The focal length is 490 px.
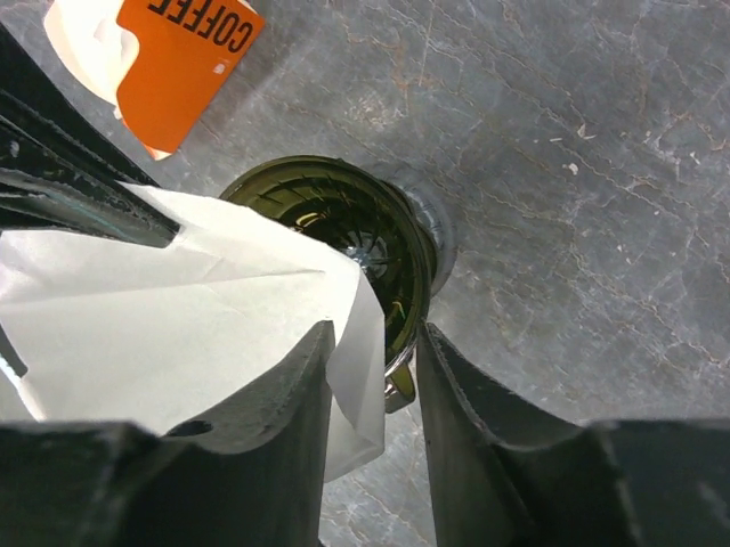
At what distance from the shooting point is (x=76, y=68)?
32.9cm

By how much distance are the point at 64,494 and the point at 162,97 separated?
0.36 meters

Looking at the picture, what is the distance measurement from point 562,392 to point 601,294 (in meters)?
0.08

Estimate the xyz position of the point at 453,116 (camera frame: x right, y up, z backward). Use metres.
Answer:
(0.063, 0.112, -0.348)

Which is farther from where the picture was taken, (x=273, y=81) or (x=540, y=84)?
(x=273, y=81)

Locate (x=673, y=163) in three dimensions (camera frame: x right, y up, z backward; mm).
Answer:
(206, 74, -320)

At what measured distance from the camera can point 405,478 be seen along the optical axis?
403 millimetres

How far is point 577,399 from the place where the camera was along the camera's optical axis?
14.16 inches

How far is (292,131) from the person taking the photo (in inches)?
14.89

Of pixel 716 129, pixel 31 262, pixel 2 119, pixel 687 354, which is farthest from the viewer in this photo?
pixel 687 354

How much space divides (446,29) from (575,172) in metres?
0.14

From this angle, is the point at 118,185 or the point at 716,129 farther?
the point at 716,129

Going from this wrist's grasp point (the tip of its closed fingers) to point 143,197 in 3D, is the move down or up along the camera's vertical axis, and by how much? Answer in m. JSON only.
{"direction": "up", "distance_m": 0.038}

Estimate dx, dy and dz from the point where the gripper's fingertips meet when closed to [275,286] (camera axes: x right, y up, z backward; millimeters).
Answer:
(-31, 14, -6)

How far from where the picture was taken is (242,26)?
1.150 feet

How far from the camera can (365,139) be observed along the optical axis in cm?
36.6

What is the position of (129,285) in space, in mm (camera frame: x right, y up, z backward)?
(-72, -4, -153)

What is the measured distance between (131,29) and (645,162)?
330 millimetres

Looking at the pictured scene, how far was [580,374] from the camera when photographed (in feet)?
1.17

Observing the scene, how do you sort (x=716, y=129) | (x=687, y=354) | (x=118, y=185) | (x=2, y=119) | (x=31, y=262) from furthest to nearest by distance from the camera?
(x=687, y=354)
(x=716, y=129)
(x=31, y=262)
(x=118, y=185)
(x=2, y=119)

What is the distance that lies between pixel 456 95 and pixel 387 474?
303 mm

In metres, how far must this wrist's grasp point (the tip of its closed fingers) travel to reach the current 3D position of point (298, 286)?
0.03

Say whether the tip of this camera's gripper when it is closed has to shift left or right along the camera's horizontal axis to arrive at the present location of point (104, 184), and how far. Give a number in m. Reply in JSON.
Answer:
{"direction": "left", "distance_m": 0.065}

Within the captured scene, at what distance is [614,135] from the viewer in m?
0.33

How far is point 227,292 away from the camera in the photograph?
6.20 inches

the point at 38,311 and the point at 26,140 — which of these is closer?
the point at 26,140

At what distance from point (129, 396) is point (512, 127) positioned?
11.52 inches
